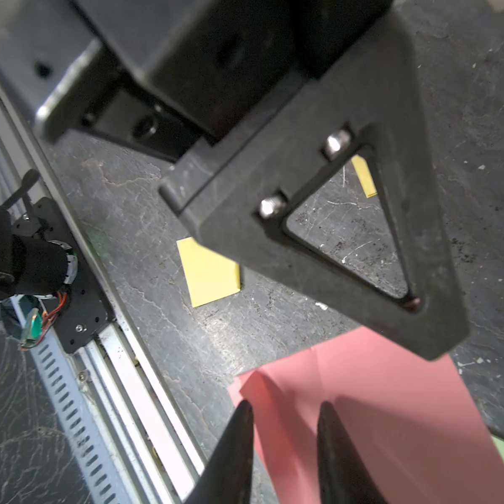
My fingers vs the pink page at pixel <402, 400>: how far apart, left to right? Answer: right: 1.4 in
Please report the up or down distance, in the wrist camera image, between the gripper's pointing line and the pink page at pixel <402, 400>. Answer: up: 0.3 in
